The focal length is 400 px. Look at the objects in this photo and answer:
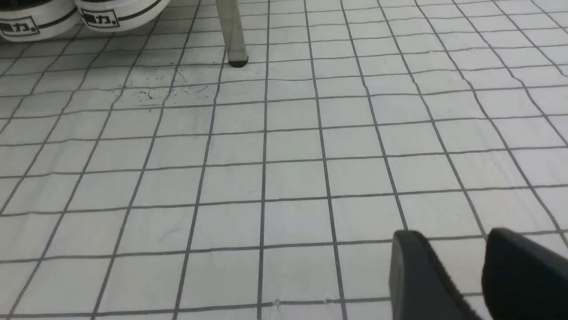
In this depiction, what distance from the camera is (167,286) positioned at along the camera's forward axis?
249 mm

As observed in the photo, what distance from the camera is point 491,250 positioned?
105 millimetres

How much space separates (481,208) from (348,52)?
0.763 feet

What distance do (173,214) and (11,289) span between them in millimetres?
106

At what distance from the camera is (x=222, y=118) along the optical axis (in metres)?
0.37

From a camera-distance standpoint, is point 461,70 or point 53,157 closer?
point 53,157

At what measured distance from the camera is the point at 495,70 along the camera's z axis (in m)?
0.40

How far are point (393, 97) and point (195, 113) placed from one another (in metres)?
0.19

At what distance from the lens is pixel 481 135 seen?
0.34 metres

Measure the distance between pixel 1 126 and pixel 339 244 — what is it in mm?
332

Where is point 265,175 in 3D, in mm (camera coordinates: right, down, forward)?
(-21, 7, 312)

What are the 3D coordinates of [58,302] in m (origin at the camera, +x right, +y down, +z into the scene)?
(-0.141, 0.081, 0.245)

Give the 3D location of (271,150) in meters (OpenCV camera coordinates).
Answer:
(-0.017, -0.014, 0.333)

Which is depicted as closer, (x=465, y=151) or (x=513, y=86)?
(x=465, y=151)

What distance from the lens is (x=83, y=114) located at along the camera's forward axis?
0.38 meters

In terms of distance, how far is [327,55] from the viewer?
438 mm

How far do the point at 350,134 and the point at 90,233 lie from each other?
213 millimetres

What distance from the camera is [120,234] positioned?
27.8 cm

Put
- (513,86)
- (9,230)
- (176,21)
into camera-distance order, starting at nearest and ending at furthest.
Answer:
(9,230), (513,86), (176,21)

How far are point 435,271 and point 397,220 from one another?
19.1 cm

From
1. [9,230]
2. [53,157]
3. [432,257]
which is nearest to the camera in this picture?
[432,257]

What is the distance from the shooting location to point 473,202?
0.935ft

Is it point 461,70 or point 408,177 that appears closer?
point 408,177
